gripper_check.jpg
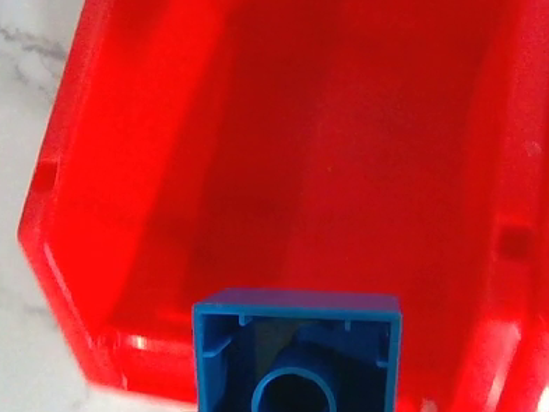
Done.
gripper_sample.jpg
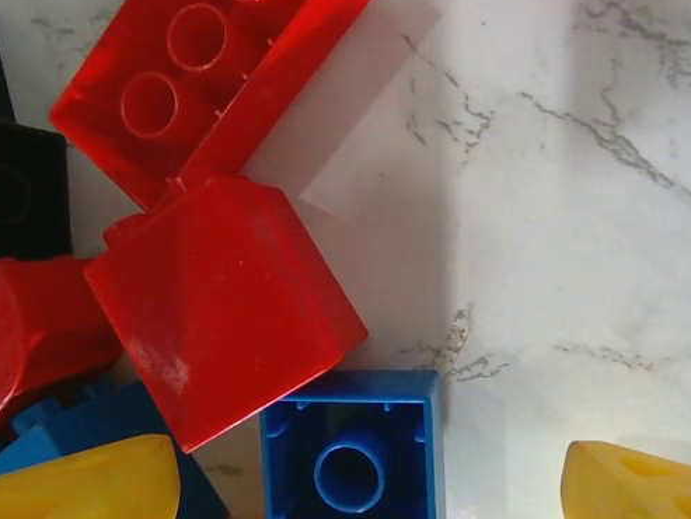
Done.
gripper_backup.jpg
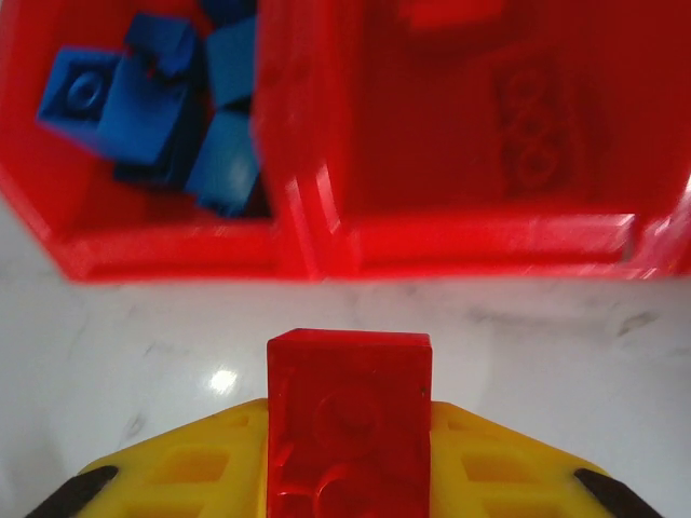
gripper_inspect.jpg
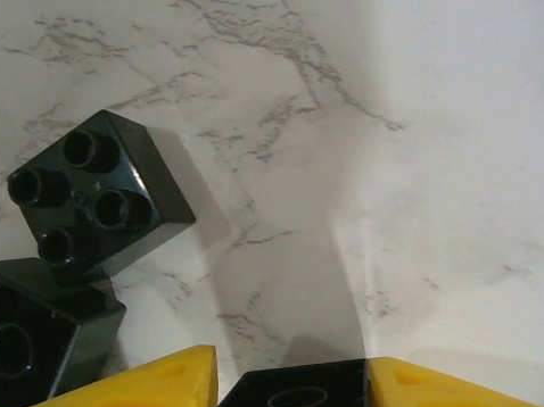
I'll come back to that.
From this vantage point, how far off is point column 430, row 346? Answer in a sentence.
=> The distance between the lens and point column 430, row 346 is 10.5cm.
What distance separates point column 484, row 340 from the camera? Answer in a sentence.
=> The camera sees point column 484, row 340 at a depth of 10.2cm.
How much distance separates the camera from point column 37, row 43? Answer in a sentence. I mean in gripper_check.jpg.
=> Point column 37, row 43 has a depth from the camera of 25.6cm.
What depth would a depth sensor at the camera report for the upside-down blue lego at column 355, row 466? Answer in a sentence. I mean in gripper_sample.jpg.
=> The camera is separated from the upside-down blue lego at column 355, row 466 by 10.9cm.
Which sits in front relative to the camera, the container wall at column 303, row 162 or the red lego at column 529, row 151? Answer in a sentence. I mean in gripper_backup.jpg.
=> Checking the container wall at column 303, row 162 against the red lego at column 529, row 151, the one with less depth is the container wall.
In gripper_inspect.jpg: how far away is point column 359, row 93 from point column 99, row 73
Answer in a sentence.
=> Taking depth into account, point column 99, row 73 and point column 359, row 93 are 7.3cm apart.
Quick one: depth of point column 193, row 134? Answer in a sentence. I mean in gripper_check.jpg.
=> The camera's distance to point column 193, row 134 comes out to 20.3cm.
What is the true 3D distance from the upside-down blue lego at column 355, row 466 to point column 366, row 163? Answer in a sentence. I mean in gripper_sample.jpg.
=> The upside-down blue lego at column 355, row 466 and point column 366, row 163 sit about 6.2cm from each other.
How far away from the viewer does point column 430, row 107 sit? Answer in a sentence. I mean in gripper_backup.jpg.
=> The camera is separated from point column 430, row 107 by 19.6cm.
